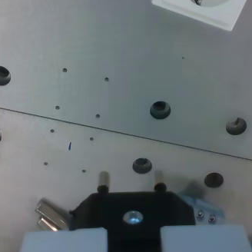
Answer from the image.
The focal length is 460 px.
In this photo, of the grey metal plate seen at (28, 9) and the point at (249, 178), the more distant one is the point at (249, 178).
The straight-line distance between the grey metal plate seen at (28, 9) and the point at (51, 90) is 7.1 centimetres.
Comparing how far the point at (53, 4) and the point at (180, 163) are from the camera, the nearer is the point at (53, 4).
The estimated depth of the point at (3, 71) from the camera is 39.3 centimetres.
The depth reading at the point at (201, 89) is 39.9 centimetres.
